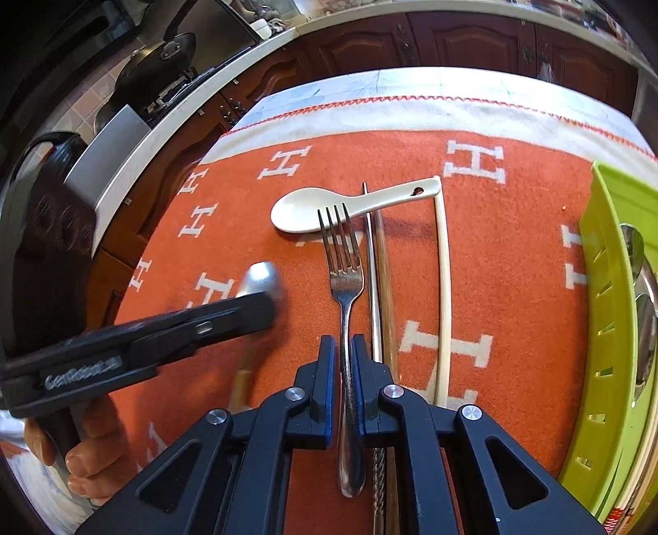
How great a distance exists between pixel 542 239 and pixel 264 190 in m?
0.225

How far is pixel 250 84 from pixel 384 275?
64.3cm

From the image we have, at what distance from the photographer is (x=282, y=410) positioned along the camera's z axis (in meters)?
0.071

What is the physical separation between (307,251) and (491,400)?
14.1 centimetres

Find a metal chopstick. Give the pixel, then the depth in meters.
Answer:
(372,280), 0.139 meters

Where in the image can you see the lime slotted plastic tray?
(617, 288)

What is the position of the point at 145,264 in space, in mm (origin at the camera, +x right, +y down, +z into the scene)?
(-257, -24, 260)

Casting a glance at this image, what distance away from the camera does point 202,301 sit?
0.186m

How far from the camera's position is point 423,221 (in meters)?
0.147

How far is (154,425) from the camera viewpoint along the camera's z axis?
0.154 meters

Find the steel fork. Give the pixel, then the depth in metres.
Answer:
(344, 284), 0.146 metres

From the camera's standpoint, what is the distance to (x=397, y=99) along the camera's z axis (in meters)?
0.220

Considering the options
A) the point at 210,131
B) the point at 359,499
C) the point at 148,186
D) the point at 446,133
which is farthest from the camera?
the point at 210,131

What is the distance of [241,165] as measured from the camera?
0.260 m

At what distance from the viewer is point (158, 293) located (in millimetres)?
220

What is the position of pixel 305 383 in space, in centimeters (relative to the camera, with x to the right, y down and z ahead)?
(-1.3, 3.7, 8.7)

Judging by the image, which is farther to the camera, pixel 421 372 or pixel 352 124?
pixel 352 124

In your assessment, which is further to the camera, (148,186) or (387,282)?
(148,186)

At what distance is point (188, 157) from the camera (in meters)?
0.400

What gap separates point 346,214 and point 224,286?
0.355 ft
